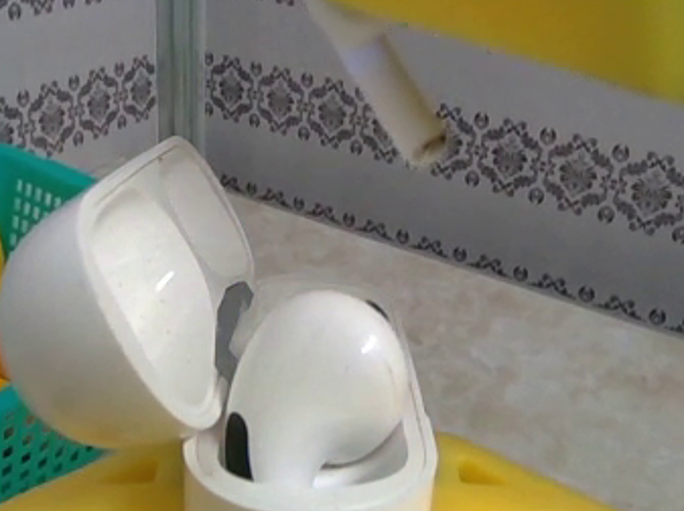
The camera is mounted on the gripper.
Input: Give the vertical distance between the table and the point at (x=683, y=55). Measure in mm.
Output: 320 mm
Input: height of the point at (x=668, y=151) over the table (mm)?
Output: 108 mm
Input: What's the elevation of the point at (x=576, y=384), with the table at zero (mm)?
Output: 0 mm
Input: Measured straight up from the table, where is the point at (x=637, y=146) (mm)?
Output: 106 mm
